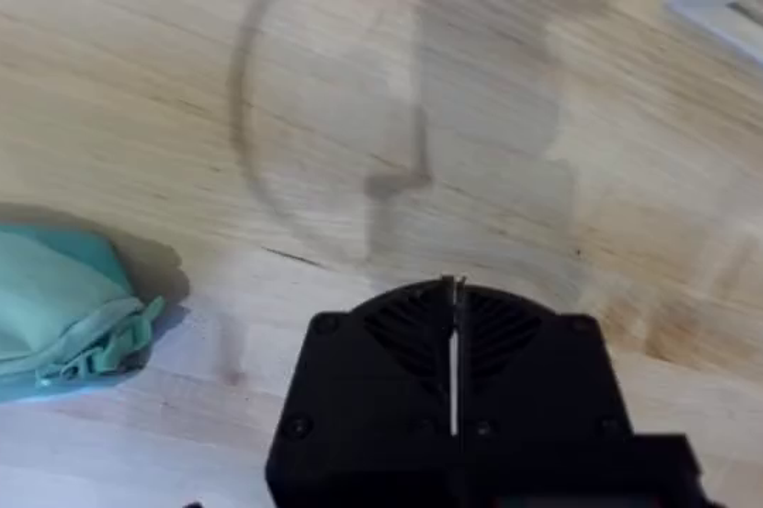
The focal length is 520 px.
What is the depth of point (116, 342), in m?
0.24
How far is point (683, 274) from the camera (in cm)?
30.3
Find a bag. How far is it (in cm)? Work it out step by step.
Location: (69, 318)
Edge pixels: (77, 232), (77, 388)
Size in the image = 388 - 232 = 156 px
True size ~ 7.4 cm
Distance from the camera = focal length * true size / size in the image = 520 * 7.4 / 156 = 24.7 cm
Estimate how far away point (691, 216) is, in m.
0.29
